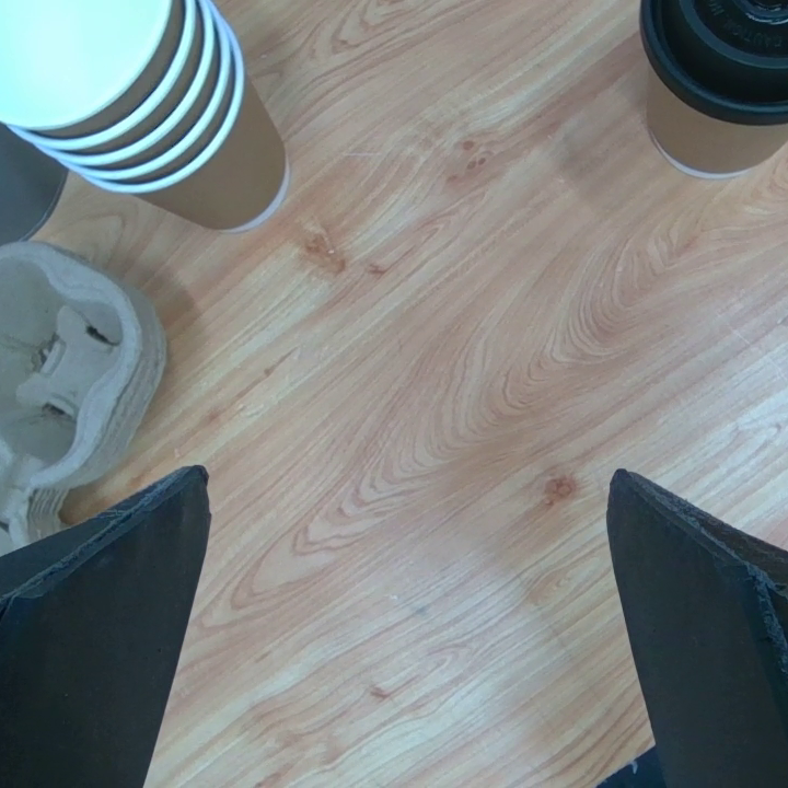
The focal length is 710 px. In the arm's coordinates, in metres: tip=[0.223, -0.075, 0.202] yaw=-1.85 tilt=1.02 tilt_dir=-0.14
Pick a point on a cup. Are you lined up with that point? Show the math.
Cup: pixel (62, 61)
Spot straight below the gripper: (498, 492)
Error right in the image ≈ -0.126 m
Error up in the image ≈ 0.139 m
Image right, in the arm's axes = (cos(yaw), sin(yaw)) = (cos(-1.85), sin(-1.85)) = (-0.276, -0.961)
Image up, in the arm's axes = (-sin(yaw), cos(yaw)) = (0.961, -0.276)
Move = error right × image right + error up × image up = -0.126 × (-0.276, -0.961) + 0.139 × (0.961, -0.276) = (0.168, 0.083) m
Target = tip + move = (0.223, -0.075) + (0.168, 0.083) = (0.391, 0.008) m
Distance to move = √(0.168² + 0.083²) = 0.187 m
Lined up (within 0.02 m)? 0.187 ≥ 0.02, so no
